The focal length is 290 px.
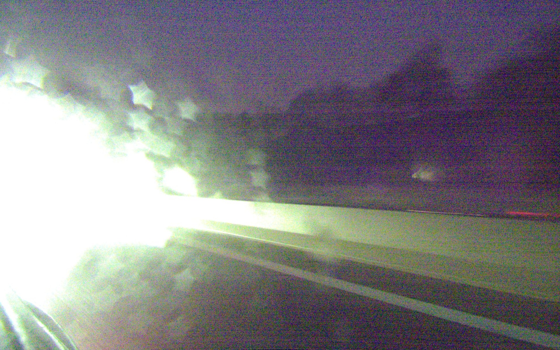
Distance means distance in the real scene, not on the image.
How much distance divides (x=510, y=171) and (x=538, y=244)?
2638 centimetres

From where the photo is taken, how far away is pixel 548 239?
360 centimetres

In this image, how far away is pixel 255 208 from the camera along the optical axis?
282 inches

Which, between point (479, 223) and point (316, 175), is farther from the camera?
point (316, 175)

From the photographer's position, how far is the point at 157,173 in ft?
219

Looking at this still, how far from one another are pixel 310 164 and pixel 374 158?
25.9 feet

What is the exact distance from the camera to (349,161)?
34860mm

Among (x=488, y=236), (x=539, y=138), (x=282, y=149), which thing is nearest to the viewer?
(x=488, y=236)

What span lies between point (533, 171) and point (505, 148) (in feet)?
8.67

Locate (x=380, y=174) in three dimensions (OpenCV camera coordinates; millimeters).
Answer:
(11506, 81, 31837)

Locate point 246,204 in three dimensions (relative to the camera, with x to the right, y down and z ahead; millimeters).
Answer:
(-753, 758, 7390)

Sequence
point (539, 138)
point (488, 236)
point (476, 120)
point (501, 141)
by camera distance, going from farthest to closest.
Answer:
point (476, 120) > point (501, 141) > point (539, 138) > point (488, 236)

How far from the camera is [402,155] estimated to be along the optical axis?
31.7 meters

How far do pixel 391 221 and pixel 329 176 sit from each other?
31679 millimetres

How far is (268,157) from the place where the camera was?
5524 cm

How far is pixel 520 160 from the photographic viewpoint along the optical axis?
78.3ft

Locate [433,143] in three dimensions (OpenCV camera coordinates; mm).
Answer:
(19644, -3720, 36144)

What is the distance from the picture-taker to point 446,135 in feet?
121

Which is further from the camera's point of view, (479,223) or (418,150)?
(418,150)

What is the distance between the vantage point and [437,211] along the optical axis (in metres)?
4.56

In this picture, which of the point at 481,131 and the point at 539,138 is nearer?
the point at 539,138

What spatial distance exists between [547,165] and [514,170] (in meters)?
2.12

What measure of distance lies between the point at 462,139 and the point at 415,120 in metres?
11.0
